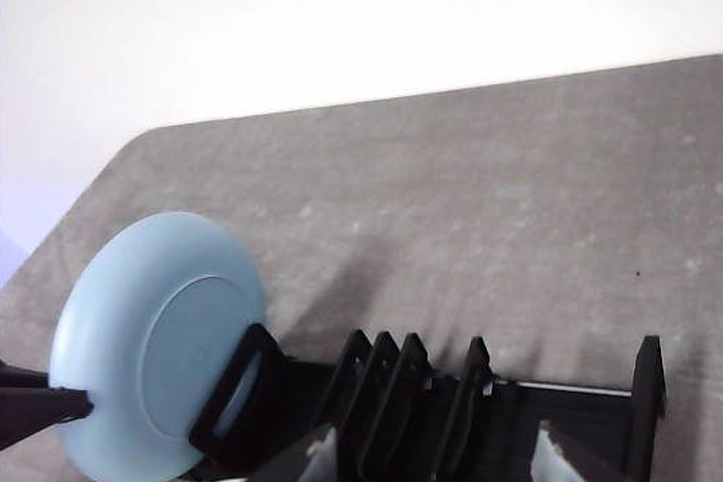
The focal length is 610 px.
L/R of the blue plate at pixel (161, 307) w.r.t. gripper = left
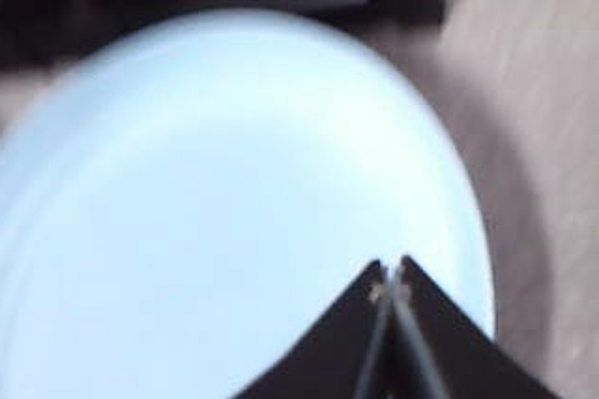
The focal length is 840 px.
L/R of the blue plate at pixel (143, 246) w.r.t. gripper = left
